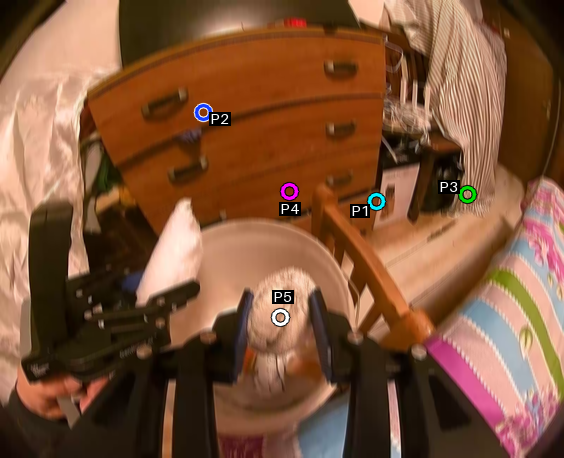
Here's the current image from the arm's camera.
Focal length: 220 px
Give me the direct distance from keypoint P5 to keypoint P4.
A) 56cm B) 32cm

A

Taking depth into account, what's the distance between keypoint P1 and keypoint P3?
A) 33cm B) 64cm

B

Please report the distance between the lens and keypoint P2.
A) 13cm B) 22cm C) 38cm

C

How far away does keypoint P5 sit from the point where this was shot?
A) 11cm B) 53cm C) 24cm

A

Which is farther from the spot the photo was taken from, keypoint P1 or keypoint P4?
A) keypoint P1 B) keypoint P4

A

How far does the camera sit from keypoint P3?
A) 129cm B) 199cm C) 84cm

C

